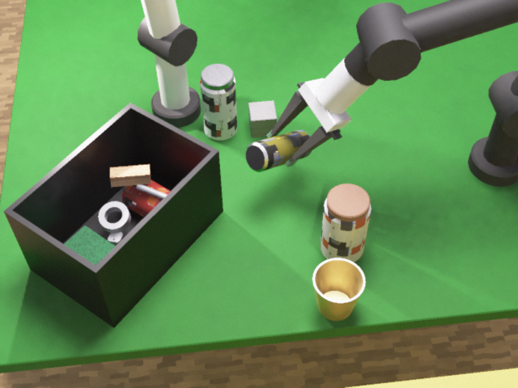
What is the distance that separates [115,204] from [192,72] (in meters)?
0.444

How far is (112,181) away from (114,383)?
0.850 metres

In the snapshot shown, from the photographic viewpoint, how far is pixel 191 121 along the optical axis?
4.964ft

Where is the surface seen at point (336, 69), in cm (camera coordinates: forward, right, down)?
(118.3, 12.4, -20.1)

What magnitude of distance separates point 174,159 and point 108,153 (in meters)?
0.119

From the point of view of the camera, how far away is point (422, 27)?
1.097 meters

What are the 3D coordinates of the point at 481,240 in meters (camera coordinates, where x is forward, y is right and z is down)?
(1.334, 0.402, 0.084)

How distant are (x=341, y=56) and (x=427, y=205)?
1.461 feet

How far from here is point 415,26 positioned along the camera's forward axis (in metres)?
1.099

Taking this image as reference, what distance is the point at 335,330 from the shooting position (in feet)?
4.025

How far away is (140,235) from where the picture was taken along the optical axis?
45.48 inches

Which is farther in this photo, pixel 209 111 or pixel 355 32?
pixel 355 32

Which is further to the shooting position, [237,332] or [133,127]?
[133,127]

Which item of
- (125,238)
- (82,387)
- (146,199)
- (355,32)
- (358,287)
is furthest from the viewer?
(82,387)

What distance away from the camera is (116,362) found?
198.6 centimetres

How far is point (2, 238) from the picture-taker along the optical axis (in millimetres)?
1343

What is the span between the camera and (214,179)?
1.282m
